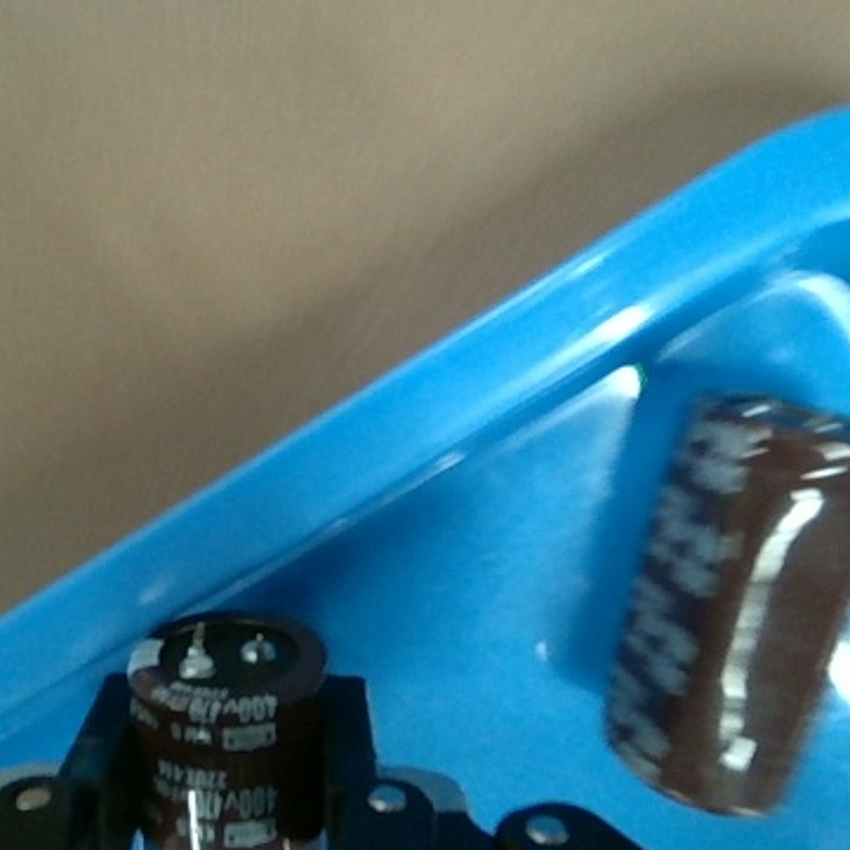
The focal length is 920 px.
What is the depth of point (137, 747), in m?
0.14
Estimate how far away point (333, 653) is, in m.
0.17
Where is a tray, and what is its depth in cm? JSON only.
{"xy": [453, 521], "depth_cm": 16.1}
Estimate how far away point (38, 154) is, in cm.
15.7
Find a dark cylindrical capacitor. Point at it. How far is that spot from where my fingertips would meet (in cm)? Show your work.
Where the fingertips would meet: at (232, 760), depth ≈ 16.4 cm
Dark cylindrical capacitor: at (766, 516), depth ≈ 12.9 cm
Ahead = object depth − fingertip depth = 12.9 − 16.4 = -3.5 cm
Right of the fingertips ≈ 7.8 cm
Down from the fingertips ≈ -4.8 cm
Straight-line distance = √(ahead² + right² + down²) = √((-3.5)² + 7.8² + (-4.8)²) = 9.8 cm
